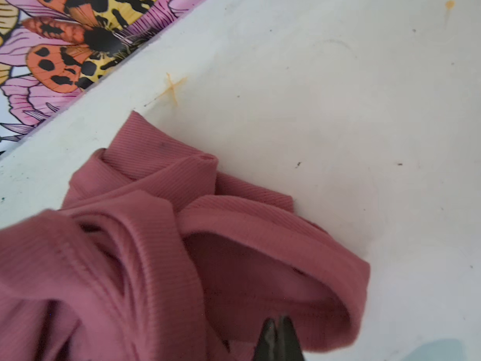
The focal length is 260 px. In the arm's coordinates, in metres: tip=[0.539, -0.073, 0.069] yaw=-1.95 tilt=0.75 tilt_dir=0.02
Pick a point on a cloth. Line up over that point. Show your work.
Cloth: at (113, 279)
Spot straight below the gripper: (307, 300)
Offset right in the picture ≈ -0.046 m
Offset up in the picture ≈ 0.018 m
Picture right, in the arm's axes = (cos(yaw), sin(yaw)) = (cos(-1.95), sin(-1.95)) = (-0.370, -0.929)
Picture up, in the arm's axes = (-sin(yaw), cos(yaw)) = (0.929, -0.370)
Move = offset right × picture right + offset up × picture up = -0.046 × (-0.370, -0.929) + 0.018 × (0.929, -0.370) = (0.034, 0.036) m
Goal = tip + move = (0.539, -0.073) + (0.034, 0.036) = (0.573, -0.037) m
Length of the move = √(0.034² + 0.036²) = 0.050 m
Lined up before the move (within 0.02 m)? 0.050 ≥ 0.02, so no
